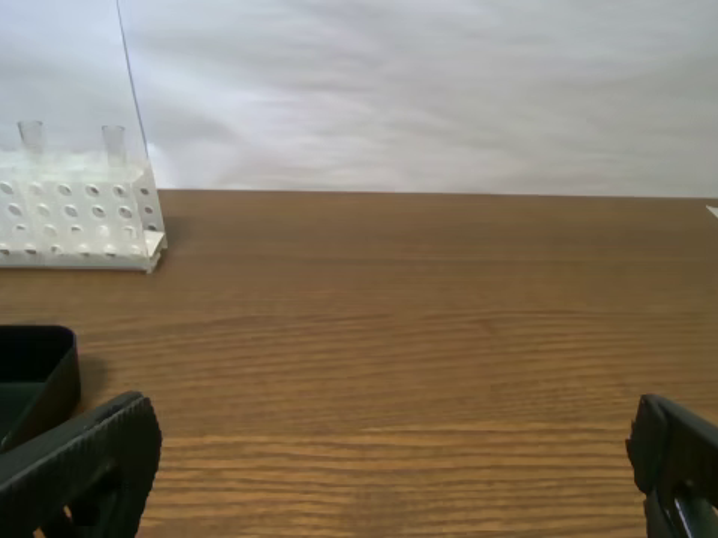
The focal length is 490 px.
Q1. What is the distance between the camera and the rack located at (45, 217) in centimetres? No need to be exact.
A1. Depth: 44 centimeters.

Q2. Report the depth value at the surface at (118, 277). I need it in centimetres. No need to be exact.
A2. About 45 centimeters.

Q3. The surface at (126, 250) or the surface at (537, 156), which one's closer?
A3. That's the surface at (126, 250).

Q4. Guess how far the surface at (21, 192) is from the lens. I need it in centimetres. No need to be exact.
A4. I'd estimate 42 centimeters.

Q5. farther from camera: the surface at (29, 91) than the surface at (63, 334)? Yes or no?
A5. Yes

